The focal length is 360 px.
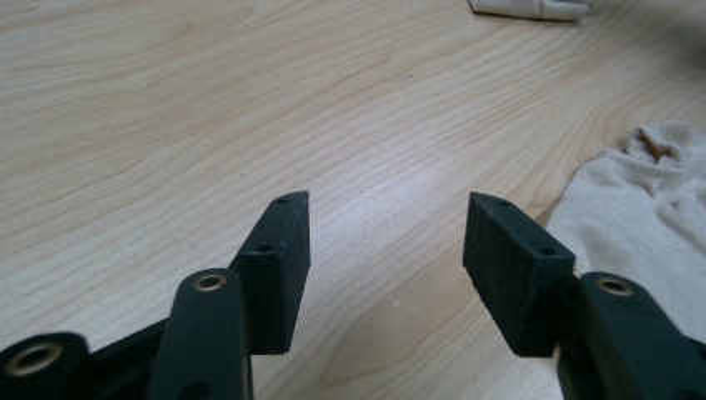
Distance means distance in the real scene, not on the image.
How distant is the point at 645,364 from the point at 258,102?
19.1 cm

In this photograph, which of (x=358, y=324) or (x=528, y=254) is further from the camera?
(x=358, y=324)

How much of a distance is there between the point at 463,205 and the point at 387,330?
72mm

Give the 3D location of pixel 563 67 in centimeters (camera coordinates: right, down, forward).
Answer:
(14.6, -9.2, 24.9)

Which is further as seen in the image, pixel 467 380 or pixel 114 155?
pixel 114 155

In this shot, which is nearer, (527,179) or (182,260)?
(182,260)

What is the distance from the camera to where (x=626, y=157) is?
0.19 m

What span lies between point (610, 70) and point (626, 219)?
0.458 ft

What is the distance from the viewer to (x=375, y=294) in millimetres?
145

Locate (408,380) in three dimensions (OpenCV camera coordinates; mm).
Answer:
(20, 64, 128)

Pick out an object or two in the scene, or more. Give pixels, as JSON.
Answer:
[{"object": "bunched sock", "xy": [528, 7]}]

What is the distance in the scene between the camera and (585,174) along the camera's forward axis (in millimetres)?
188

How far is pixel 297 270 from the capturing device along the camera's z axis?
8.7 cm

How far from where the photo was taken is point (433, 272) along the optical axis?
0.501ft

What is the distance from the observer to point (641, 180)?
0.18m

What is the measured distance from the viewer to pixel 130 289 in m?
0.14

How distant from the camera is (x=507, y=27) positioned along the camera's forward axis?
272 mm
